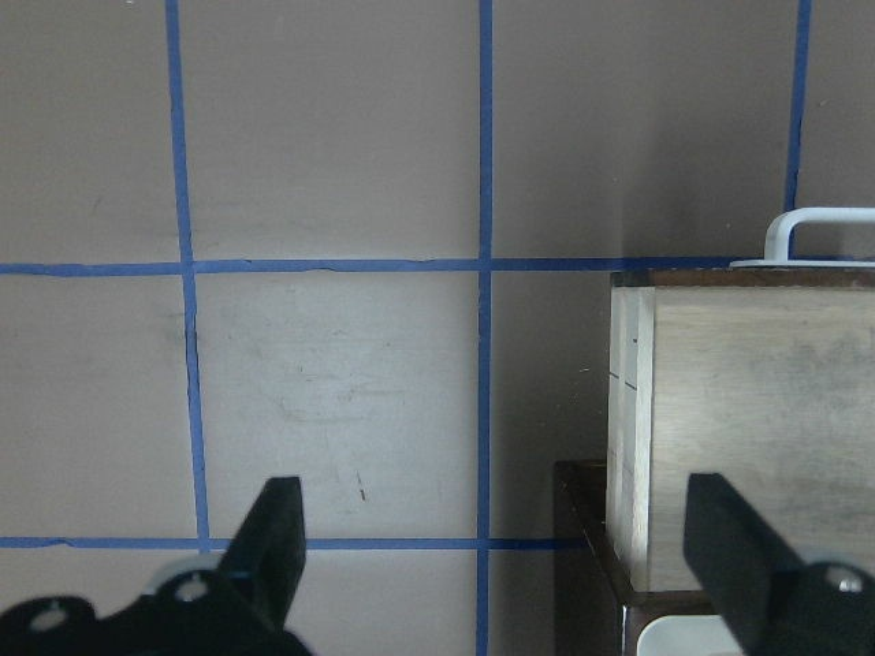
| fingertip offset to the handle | 0.17 metres to the right, 0.05 metres up and 0.21 metres forward |
